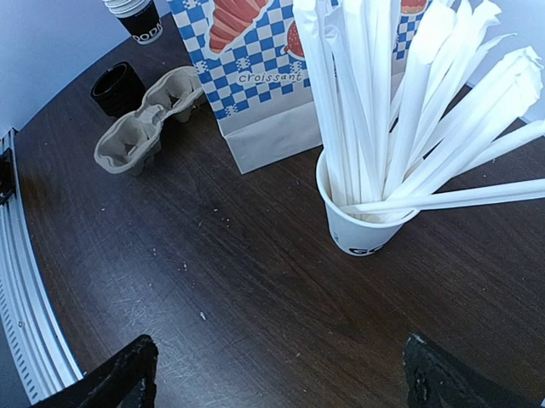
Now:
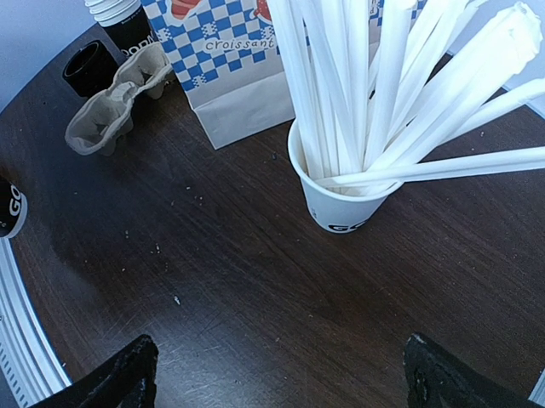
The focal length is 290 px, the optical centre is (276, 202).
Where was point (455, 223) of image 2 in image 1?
[467, 246]
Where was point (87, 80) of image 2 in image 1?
[115, 100]
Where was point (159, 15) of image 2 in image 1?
[198, 49]
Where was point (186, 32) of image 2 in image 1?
[221, 65]
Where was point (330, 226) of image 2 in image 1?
[351, 249]
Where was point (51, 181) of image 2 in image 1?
[78, 196]
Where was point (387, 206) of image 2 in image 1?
[404, 231]
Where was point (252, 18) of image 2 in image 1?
[282, 53]
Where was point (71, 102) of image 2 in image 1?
[99, 121]
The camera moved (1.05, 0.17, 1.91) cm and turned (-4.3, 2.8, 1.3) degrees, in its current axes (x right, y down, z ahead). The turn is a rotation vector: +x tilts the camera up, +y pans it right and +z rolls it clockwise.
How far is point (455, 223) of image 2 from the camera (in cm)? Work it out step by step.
Same point in image 1: (467, 246)
Lens distortion: too large to triangulate
Estimated depth ≈ 26.5 cm
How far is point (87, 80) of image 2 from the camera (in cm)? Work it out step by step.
Same point in image 1: (115, 100)
Lens distortion: too large to triangulate
Estimated depth ≈ 37.5 cm
